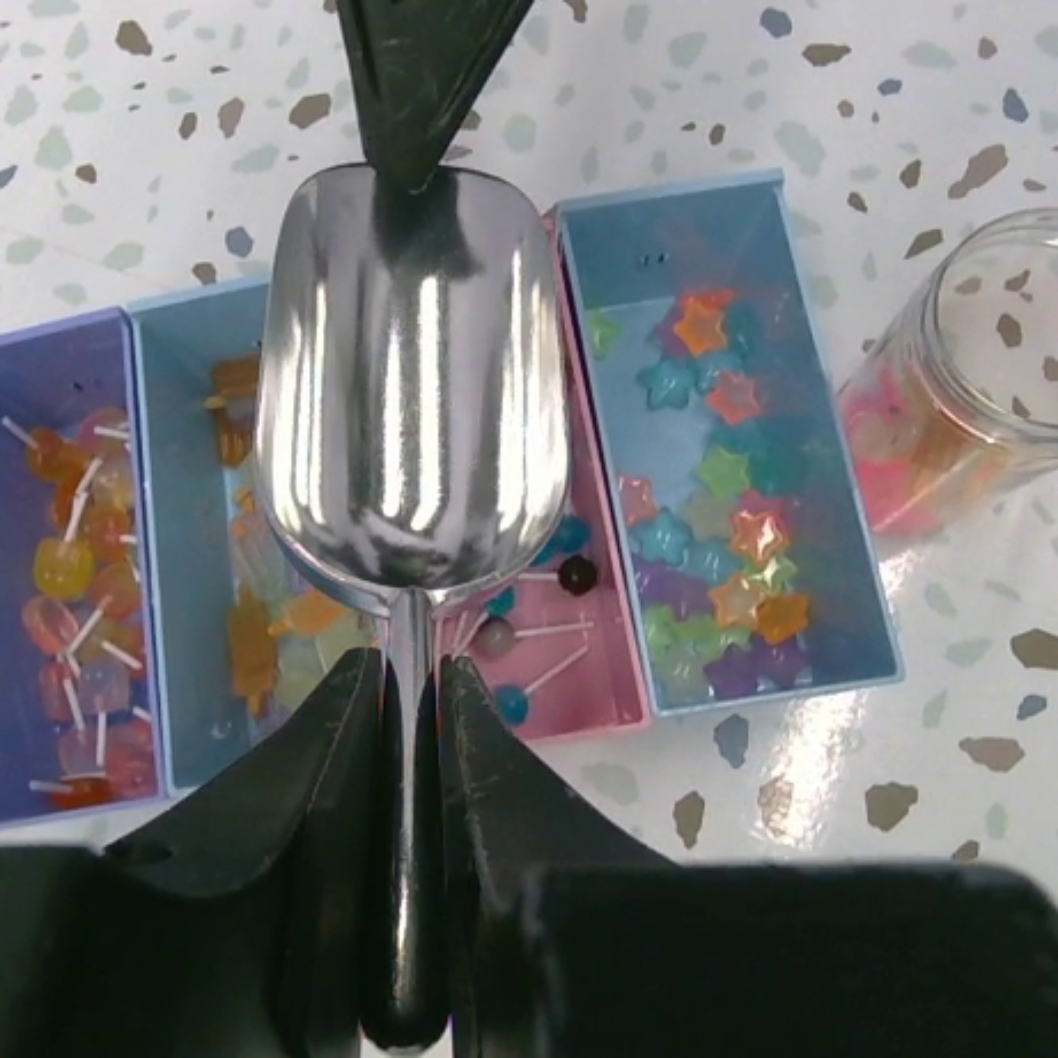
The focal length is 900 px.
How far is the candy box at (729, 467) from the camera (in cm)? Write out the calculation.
Actual size ~ 17.7 cm
Edge pixels: (673, 187), (776, 695)
Size in pixels = sqrt((776 - 673)**2 + (695 - 187)**2) = 518 px
Distance = focal length * actual size / size in pixels = 900 * 17.7 / 518 = 30.8 cm
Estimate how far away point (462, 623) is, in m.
0.333
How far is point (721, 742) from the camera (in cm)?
32.3
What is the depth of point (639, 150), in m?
0.380
